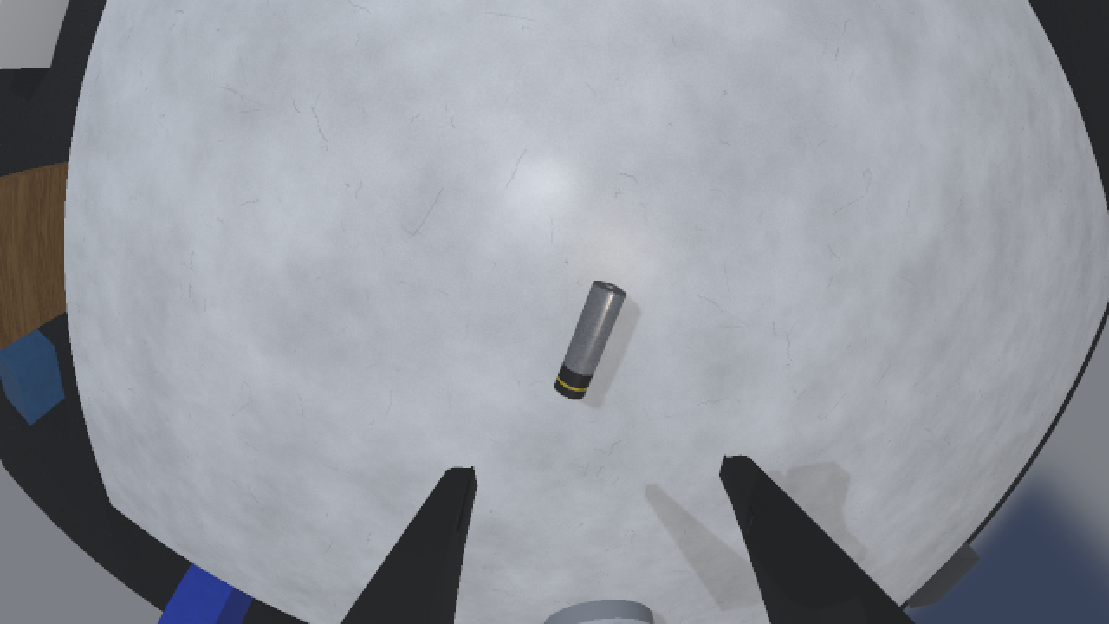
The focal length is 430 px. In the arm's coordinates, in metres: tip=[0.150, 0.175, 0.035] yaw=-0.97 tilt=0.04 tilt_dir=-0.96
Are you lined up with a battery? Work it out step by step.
Battery: pixel (590, 338)
Going straight down, the gripper lands at: (575, 343)
Error right in the image ≈ 0.006 m
Error up in the image ≈ 0.003 m
Image right, in the arm's axes = (cos(yaw), sin(yaw)) = (cos(-0.97), sin(-0.97)) = (0.565, -0.825)
Image up, in the arm's axes = (-sin(yaw), cos(yaw)) = (0.825, 0.565)
Move = error right · image right + error up · image up = 0.006 · (0.565, -0.825) + 0.003 · (0.825, 0.565) = (0.006, -0.003) m
New position = tip + move = (0.150, 0.175) + (0.006, -0.003) = (0.156, 0.172) m
Length of the move = √(0.006² + (-0.003)²) = 0.007 m
Lined up (within 0.02 m)? 0.007 < 0.02, so yes
